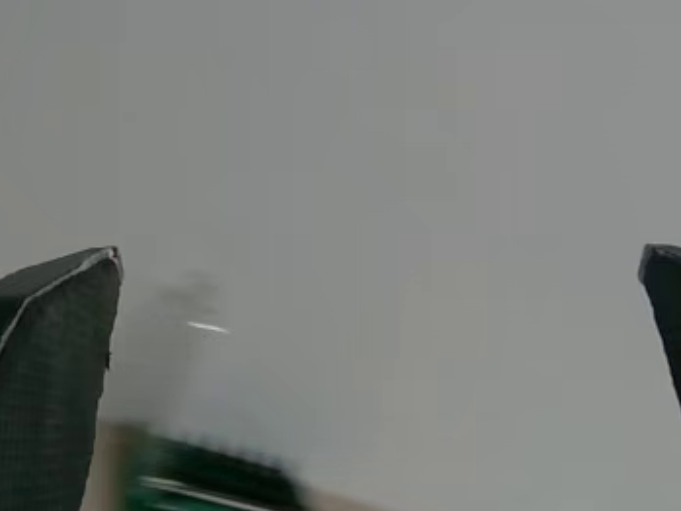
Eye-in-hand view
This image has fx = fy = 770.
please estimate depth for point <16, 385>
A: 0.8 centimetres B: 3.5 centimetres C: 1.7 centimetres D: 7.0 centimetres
D: 7.0 centimetres
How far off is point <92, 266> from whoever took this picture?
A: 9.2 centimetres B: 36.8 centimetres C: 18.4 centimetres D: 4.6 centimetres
A: 9.2 centimetres
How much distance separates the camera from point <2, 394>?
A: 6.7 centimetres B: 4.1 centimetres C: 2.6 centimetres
A: 6.7 centimetres
